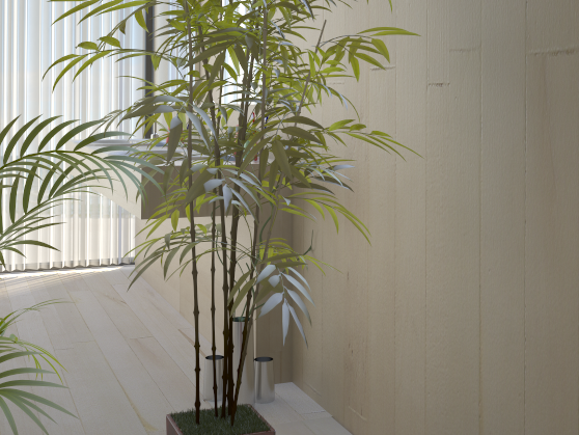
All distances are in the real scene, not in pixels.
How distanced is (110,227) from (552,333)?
160 inches

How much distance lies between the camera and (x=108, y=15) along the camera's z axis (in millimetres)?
5420

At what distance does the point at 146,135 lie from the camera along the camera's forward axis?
5685 millimetres

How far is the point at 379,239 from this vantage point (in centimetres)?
260

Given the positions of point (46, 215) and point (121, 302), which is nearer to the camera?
point (121, 302)

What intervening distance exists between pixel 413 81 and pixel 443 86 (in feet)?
0.54

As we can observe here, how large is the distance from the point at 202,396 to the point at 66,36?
2918 mm

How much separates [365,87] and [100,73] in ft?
10.2

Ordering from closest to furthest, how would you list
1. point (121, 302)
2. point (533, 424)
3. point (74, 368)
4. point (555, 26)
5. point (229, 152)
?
point (555, 26)
point (533, 424)
point (229, 152)
point (74, 368)
point (121, 302)

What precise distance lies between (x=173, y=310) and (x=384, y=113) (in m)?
2.25

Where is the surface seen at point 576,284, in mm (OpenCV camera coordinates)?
(549, 130, 1753)

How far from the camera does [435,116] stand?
225 cm

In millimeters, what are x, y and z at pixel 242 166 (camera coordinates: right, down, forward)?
(-90, -98, 1776)

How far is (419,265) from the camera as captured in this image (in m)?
2.38

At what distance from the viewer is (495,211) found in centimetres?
201

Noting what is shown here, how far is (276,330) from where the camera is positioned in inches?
131

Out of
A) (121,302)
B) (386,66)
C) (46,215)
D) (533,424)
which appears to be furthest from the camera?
(46,215)

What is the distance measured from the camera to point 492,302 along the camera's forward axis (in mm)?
2048

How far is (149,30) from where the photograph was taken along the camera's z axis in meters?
5.61

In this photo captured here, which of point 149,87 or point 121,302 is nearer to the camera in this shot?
point 149,87

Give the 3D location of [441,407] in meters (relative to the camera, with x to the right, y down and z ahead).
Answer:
(0.37, 0.46, 2.30)

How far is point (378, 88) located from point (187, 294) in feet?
6.54

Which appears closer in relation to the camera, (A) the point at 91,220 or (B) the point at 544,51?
(B) the point at 544,51
